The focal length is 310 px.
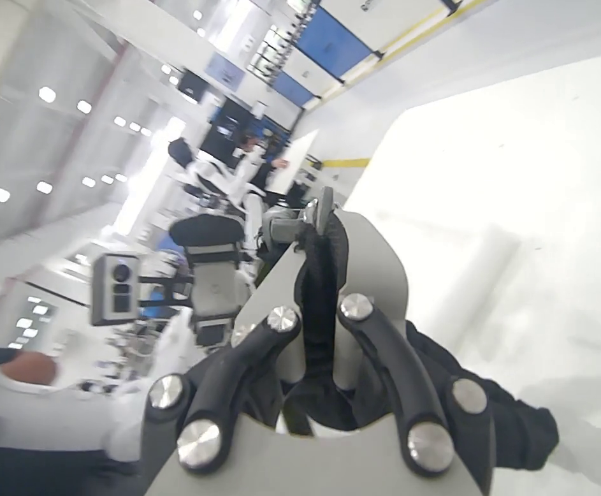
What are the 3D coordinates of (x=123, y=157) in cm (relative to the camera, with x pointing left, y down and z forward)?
(315.7, -160.7, 547.7)

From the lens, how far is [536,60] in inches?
56.67

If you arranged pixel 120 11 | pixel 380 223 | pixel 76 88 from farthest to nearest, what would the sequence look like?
pixel 76 88 > pixel 120 11 > pixel 380 223

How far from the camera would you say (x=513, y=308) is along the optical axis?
27.2cm

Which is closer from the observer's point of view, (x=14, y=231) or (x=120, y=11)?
(x=120, y=11)

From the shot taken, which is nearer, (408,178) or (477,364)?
(477,364)

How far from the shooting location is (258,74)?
17.169ft

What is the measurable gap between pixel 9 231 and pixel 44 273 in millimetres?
924

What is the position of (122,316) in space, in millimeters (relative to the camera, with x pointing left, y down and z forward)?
(162, 62, 284)

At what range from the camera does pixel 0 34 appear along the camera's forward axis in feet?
10.178

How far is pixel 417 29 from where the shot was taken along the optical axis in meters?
3.067

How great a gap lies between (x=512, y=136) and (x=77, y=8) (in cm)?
573.9

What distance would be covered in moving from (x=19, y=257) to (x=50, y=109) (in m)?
2.284

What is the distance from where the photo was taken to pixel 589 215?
0.246 meters

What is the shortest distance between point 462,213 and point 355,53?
441.4 centimetres

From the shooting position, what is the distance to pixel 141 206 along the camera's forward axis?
5.352 metres

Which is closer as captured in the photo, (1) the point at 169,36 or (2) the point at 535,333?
(2) the point at 535,333

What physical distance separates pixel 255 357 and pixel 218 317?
21.2cm

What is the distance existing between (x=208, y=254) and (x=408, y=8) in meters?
3.799

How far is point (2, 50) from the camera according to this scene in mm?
3184

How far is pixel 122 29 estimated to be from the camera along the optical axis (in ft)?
13.233

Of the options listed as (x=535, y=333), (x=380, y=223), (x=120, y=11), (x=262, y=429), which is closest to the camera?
(x=262, y=429)

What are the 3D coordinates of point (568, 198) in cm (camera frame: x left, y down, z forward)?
(-25.9, -4.7, 27.0)
